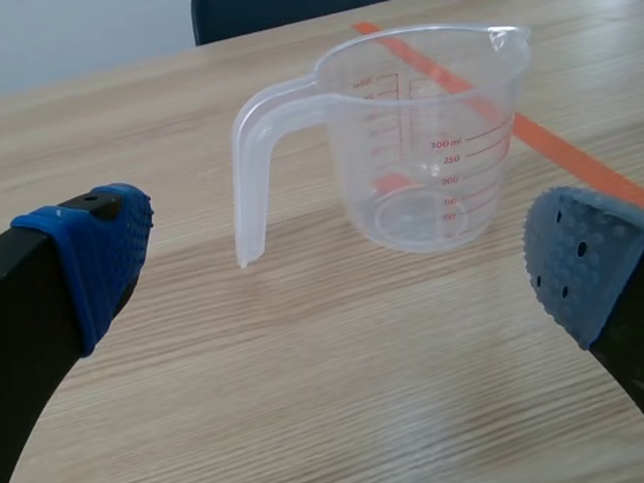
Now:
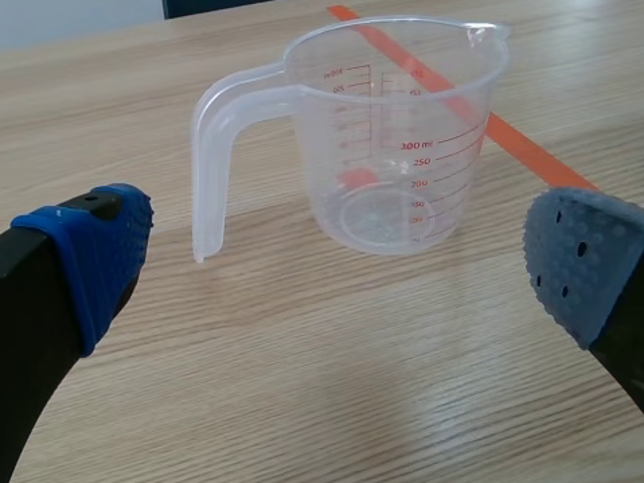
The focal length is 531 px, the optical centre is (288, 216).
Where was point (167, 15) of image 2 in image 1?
[198, 42]
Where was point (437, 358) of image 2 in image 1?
[477, 347]
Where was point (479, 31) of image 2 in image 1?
[500, 34]
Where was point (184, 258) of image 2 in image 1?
[229, 265]
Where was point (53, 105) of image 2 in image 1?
[97, 131]
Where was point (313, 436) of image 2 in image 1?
[360, 423]
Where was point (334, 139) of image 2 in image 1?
[366, 142]
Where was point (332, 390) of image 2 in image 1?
[376, 380]
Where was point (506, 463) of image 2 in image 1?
[549, 443]
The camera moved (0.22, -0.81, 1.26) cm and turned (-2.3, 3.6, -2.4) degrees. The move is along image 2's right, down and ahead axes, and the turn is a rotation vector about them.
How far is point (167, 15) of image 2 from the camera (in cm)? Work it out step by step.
In image 1: (198, 42)
Lens distortion: small
Corrected for the turn = (198, 42) rotated by (2.3, -3.6, 2.4) degrees = (170, 11)
Disparity in y = 11 - 15 = -4 px, too small to triangulate
Depth by eye ≈ 66.9 cm
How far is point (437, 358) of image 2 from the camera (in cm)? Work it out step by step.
In image 1: (477, 347)
Lens distortion: small
Corrected for the turn = (477, 347) rotated by (2.3, -3.6, 2.4) degrees = (434, 329)
Disparity in y = 329 - 358 = -29 px
Pixels from centre = 329 - 216 = 113 px
Depth = (focal length × move down - pixels from centre × move ahead) / disparity = (531 × (-0.81) - 113 × 1.26) / (-29) = (-430.11 - 142.38) / (-29) = -572.49 / (-29) = 19.7 cm
